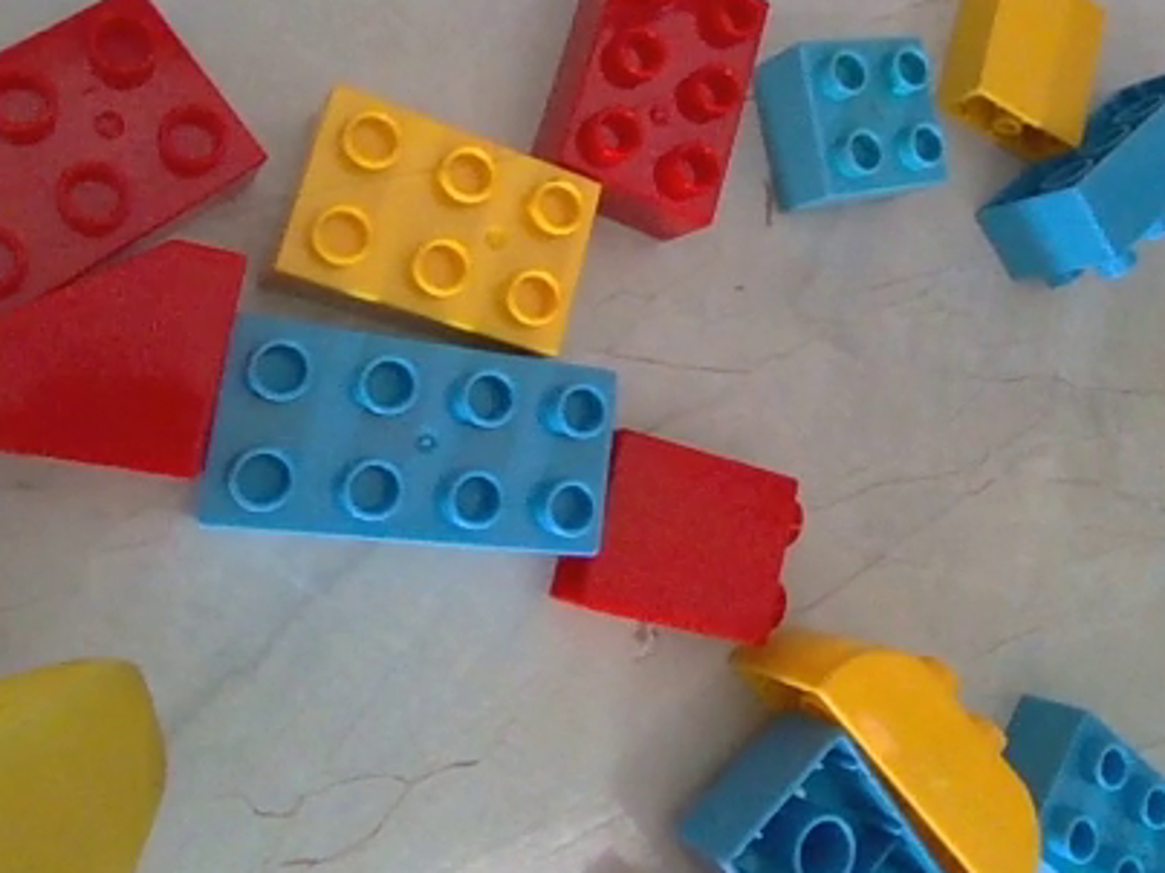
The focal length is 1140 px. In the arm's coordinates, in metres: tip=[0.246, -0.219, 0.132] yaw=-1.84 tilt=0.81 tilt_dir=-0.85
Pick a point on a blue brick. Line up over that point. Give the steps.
Blue brick: pixel (348, 432)
Going straight down, the gripper lands at: (379, 613)
Offset right in the picture ≈ -0.011 m
Offset up in the picture ≈ 0.028 m
Picture right, in the arm's axes = (cos(yaw), sin(yaw)) = (cos(-1.84), sin(-1.84)) = (-0.266, -0.964)
Picture up, in the arm's axes = (-sin(yaw), cos(yaw)) = (0.964, -0.266)
Move = offset right · picture right + offset up · picture up = -0.011 · (-0.266, -0.964) + 0.028 · (0.964, -0.266) = (0.030, 0.003) m
New position = tip + move = (0.246, -0.219) + (0.030, 0.003) = (0.276, -0.216) m
Length of the move = √(0.030² + 0.003²) = 0.030 m
Already lined up (within 0.02 m)? 0.030 ≥ 0.02, so no
